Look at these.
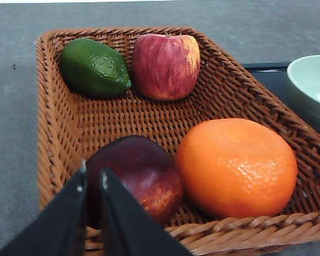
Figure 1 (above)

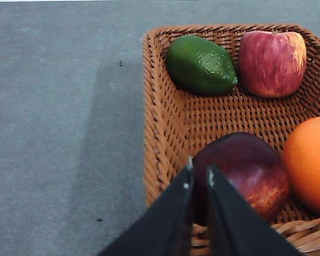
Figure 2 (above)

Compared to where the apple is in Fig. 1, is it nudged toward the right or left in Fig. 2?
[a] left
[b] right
b
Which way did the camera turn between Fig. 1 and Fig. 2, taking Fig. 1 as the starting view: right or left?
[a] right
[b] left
b
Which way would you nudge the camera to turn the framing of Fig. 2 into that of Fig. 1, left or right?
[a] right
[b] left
a
